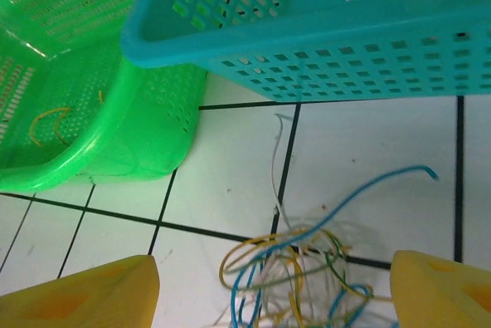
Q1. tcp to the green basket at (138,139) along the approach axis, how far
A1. Roughly 119 mm.

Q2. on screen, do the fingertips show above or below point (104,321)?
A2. In the image, the fingertips are above point (104,321).

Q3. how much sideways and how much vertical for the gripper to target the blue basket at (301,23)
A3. It needs 10 mm right and 61 mm up.

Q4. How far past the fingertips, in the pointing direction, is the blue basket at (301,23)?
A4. Close to 52 mm.

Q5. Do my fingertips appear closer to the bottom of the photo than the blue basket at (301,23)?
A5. Yes.

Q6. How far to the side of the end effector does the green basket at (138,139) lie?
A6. Best guess: 82 mm left.

